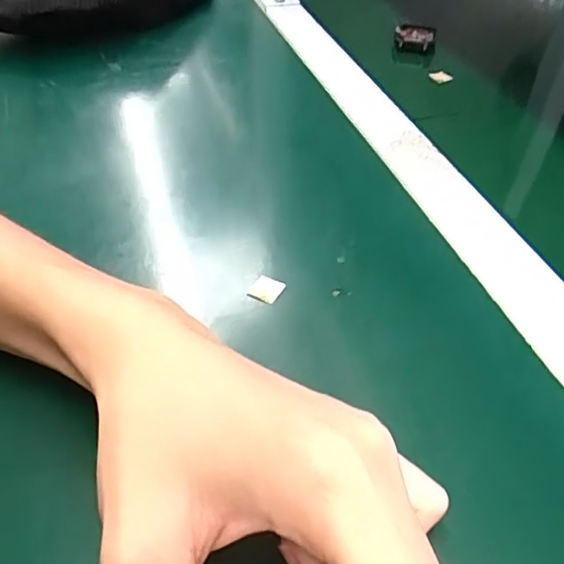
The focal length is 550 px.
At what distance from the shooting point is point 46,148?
0.392 meters

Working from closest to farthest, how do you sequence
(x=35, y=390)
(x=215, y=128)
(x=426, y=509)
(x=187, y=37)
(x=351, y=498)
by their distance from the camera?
(x=351, y=498) → (x=426, y=509) → (x=35, y=390) → (x=215, y=128) → (x=187, y=37)

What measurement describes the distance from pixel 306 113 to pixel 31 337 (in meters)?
0.262

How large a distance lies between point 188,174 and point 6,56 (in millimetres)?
233

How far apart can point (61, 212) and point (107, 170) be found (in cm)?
4.6

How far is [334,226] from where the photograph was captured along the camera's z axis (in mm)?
325

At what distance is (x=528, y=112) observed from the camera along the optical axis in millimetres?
871

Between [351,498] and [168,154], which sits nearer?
[351,498]

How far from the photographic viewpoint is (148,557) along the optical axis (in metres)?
0.149

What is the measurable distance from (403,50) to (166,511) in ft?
1.549

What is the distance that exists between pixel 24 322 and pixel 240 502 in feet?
0.384

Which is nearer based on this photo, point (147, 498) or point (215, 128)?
point (147, 498)

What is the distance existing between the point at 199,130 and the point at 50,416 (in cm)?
27.5

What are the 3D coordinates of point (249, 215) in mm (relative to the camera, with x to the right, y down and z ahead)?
(-22, -45, 375)

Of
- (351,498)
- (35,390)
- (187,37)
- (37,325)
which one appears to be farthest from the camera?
(187,37)

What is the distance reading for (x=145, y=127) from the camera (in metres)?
0.441

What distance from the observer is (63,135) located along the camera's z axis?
1.316 feet

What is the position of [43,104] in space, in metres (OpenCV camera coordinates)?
(-0.186, -0.138, 0.428)

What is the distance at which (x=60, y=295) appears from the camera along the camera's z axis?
21.0cm

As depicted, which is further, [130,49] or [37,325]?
[130,49]

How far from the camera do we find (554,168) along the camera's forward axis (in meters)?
1.133

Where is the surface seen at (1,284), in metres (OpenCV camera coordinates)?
(-0.111, 0.001, 0.215)

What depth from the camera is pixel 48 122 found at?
41.6 centimetres
